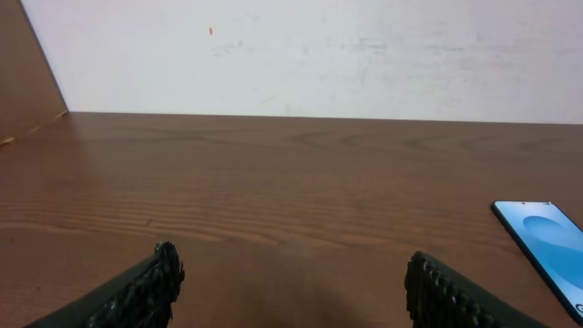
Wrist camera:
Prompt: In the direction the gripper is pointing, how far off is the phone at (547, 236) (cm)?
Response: 18.0 centimeters

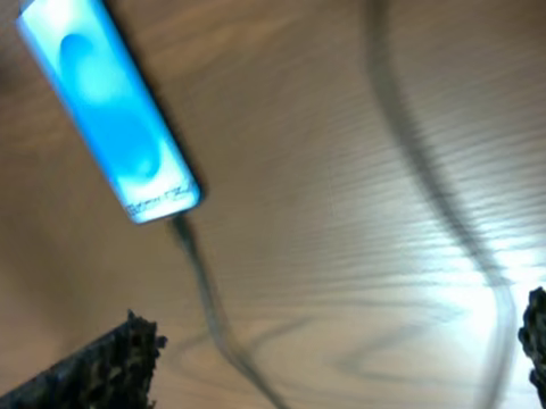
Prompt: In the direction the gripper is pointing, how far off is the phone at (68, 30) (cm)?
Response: 17.1 centimeters

